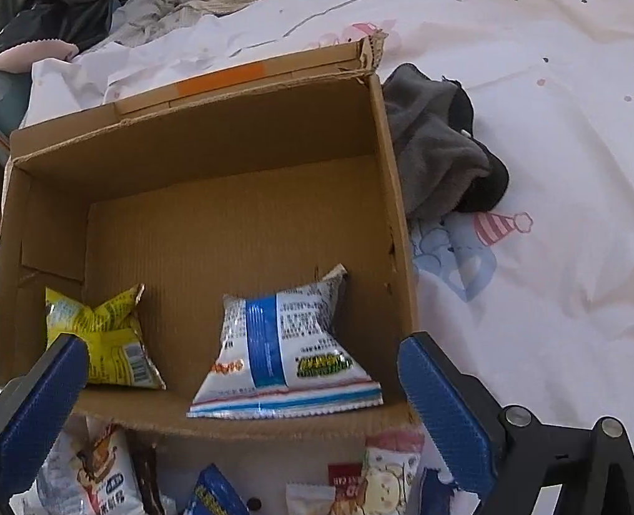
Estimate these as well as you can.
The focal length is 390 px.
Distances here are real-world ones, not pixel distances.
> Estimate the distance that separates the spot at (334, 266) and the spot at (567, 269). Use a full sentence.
The distance from the spot at (334, 266) to the spot at (567, 269) is 7.4 in.
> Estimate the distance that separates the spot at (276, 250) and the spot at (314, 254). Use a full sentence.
The distance from the spot at (276, 250) to the spot at (314, 254) is 1.1 in.
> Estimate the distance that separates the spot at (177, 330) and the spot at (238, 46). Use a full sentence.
The distance from the spot at (177, 330) to the spot at (238, 46) is 20.6 in.
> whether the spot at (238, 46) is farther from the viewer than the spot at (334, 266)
yes
